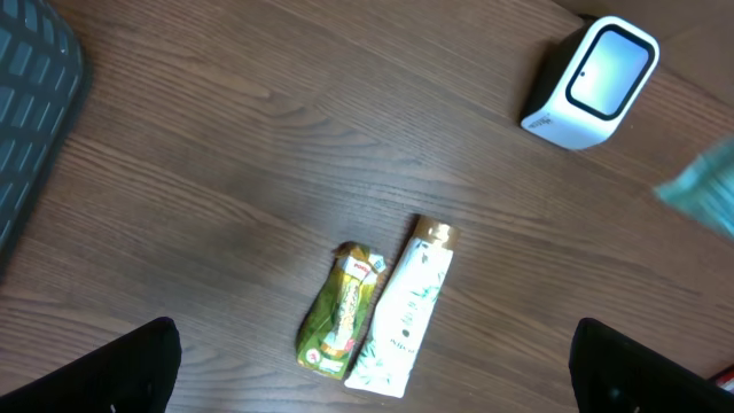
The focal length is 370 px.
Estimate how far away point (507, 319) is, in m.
0.464
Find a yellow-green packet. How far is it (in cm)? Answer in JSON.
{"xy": [329, 330], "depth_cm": 37.8}
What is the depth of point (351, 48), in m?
0.418
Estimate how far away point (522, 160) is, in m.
0.461
